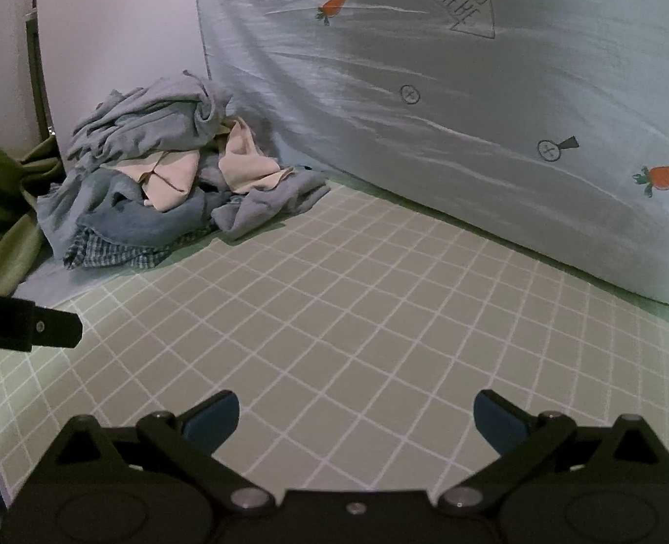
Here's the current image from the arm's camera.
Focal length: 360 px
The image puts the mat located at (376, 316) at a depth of 37.5 cm.
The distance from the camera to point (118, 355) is 33.2 cm.
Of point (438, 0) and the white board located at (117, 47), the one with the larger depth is the white board located at (117, 47).
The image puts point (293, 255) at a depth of 47.2 cm.
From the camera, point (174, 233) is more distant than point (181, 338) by 11.5 cm.
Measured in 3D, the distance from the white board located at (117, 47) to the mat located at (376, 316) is 83.3 cm.
